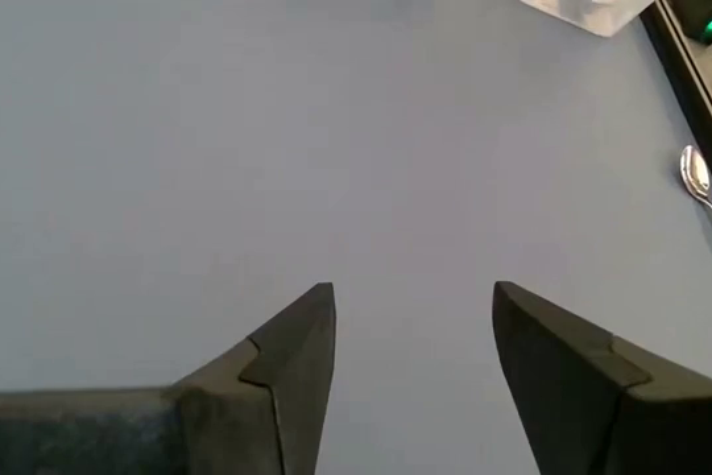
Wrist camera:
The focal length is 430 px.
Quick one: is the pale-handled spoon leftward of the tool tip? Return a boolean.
False
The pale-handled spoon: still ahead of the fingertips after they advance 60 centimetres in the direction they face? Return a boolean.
False
